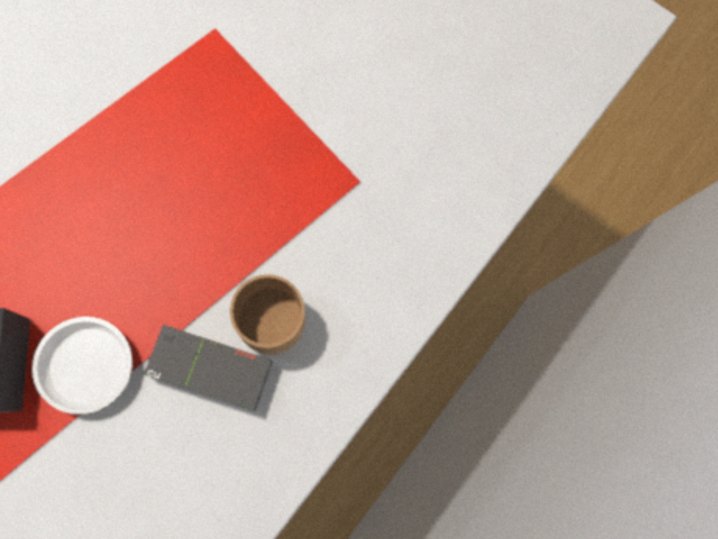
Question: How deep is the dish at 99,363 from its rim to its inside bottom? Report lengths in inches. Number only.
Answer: 0.6

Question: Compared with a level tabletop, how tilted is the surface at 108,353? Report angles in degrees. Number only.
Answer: 0

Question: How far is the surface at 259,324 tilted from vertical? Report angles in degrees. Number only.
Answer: 90

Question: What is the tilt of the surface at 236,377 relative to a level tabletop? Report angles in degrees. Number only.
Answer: 0

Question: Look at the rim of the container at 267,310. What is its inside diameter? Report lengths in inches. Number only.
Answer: 2.4

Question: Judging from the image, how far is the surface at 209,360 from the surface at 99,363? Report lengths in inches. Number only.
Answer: 4.3

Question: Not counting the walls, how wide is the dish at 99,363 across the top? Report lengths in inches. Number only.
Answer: 3.3

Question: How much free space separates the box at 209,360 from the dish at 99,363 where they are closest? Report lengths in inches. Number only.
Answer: 0.5

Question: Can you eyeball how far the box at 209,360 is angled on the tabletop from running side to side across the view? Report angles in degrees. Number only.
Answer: 17

